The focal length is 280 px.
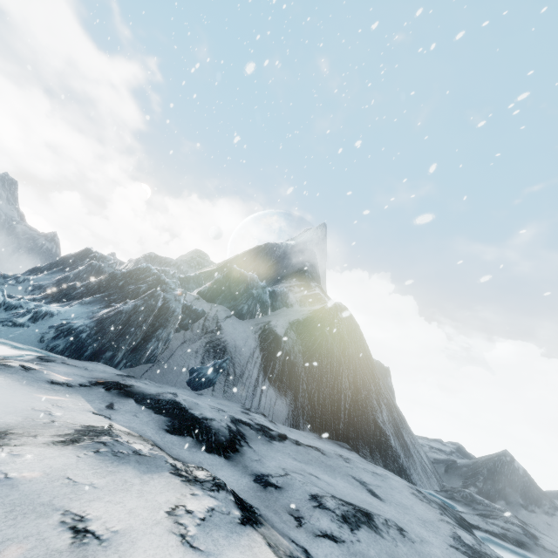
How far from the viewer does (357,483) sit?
908 centimetres

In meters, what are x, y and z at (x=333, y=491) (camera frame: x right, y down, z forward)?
(1.37, 5.35, 7.03)

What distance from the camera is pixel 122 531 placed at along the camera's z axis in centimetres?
250

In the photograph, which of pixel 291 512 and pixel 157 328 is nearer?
pixel 291 512

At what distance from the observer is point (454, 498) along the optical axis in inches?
602

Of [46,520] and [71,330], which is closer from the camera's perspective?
[46,520]

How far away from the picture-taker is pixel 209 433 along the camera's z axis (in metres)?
7.14

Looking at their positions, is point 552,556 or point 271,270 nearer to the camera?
point 552,556

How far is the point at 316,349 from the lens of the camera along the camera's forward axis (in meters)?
20.1

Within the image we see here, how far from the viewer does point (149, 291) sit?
16.2 m

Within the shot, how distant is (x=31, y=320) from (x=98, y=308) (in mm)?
3012

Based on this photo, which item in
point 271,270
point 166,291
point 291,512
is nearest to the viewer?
point 291,512

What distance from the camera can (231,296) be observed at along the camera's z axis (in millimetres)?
23562

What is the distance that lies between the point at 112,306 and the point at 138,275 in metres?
3.42

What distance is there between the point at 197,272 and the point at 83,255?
15.5m

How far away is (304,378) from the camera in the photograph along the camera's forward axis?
17.8 meters

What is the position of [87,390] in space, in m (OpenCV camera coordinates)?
(-5.07, 2.95, 7.39)

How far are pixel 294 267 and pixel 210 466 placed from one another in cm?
3686

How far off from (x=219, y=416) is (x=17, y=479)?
21.5 feet

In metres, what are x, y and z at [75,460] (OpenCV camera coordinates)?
(-2.52, 2.25, 3.46)

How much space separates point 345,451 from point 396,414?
26.2ft

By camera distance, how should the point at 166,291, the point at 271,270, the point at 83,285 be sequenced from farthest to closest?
1. the point at 271,270
2. the point at 166,291
3. the point at 83,285

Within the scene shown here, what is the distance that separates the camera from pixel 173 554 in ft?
7.90
